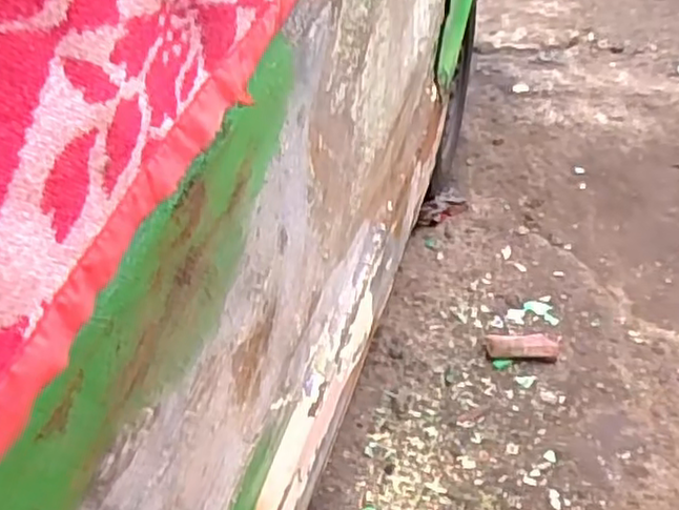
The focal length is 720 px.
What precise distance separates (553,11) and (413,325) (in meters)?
1.322

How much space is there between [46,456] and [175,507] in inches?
6.48

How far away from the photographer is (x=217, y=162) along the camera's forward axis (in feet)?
1.436

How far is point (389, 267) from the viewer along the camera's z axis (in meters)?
1.113

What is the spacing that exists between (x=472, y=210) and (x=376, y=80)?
1.058 m

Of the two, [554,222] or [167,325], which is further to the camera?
[554,222]

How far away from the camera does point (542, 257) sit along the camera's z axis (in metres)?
1.690

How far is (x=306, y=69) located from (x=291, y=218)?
0.383 feet

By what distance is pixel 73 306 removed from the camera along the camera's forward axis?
302 mm

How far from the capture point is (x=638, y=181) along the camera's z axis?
1.850 m

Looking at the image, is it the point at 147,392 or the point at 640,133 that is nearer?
the point at 147,392

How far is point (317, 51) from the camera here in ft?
1.913

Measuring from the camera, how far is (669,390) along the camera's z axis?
4.754ft

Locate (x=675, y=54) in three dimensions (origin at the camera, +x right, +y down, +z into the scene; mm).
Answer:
(989, -591, 2205)

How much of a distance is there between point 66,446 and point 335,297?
1.818 ft

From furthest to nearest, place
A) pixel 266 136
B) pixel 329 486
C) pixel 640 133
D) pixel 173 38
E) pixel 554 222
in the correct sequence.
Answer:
pixel 640 133
pixel 554 222
pixel 329 486
pixel 266 136
pixel 173 38

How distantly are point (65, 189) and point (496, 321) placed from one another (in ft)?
4.521

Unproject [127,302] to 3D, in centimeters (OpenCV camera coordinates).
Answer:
(-10.8, 2.4, 36.2)

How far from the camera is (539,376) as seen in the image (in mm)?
1490

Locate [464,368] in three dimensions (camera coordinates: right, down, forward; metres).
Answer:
(0.259, 0.237, 1.510)

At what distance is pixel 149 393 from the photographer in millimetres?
396

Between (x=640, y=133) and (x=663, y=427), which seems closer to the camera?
(x=663, y=427)

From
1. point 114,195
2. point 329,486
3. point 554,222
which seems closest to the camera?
point 114,195
